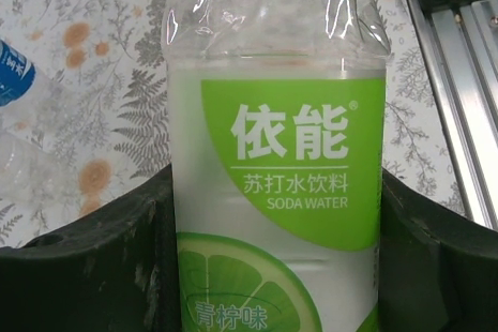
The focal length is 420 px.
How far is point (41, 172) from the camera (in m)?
0.45
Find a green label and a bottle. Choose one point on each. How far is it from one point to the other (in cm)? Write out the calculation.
Green label: at (298, 144), depth ≈ 9.2 cm
Bottle: at (276, 45), depth ≈ 9.4 cm
Offset across the image ≈ 2.2 cm
Depth offset = 9.4 - 9.2 = 0.2 cm
Straight-line distance = √(offset across the image² + depth offset²) = √(2.2² + 0.2²) = 2.2 cm
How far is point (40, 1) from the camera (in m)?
0.61
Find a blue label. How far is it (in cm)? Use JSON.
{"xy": [11, 77], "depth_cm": 42.5}
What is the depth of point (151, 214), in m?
0.09
